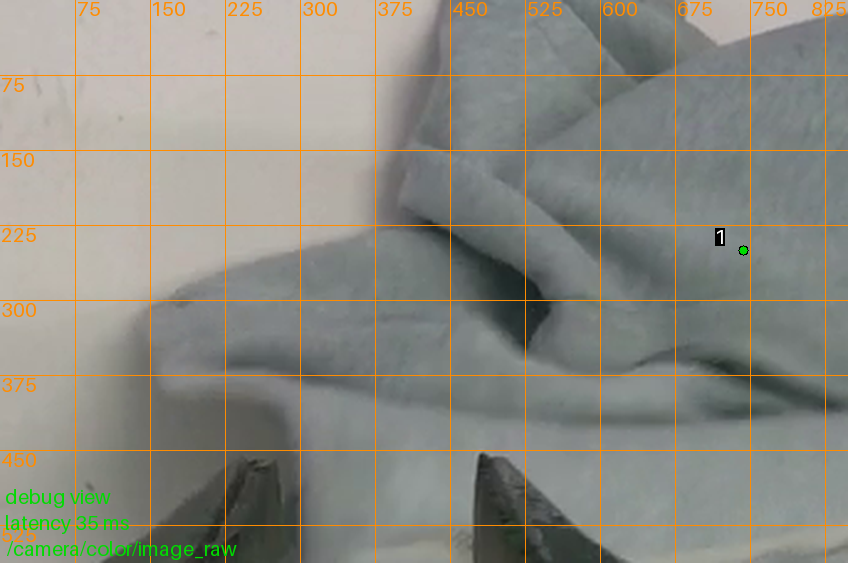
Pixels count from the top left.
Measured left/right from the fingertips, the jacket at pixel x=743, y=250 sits 7 inches right.
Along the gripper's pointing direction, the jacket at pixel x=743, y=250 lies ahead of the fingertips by 10 inches.
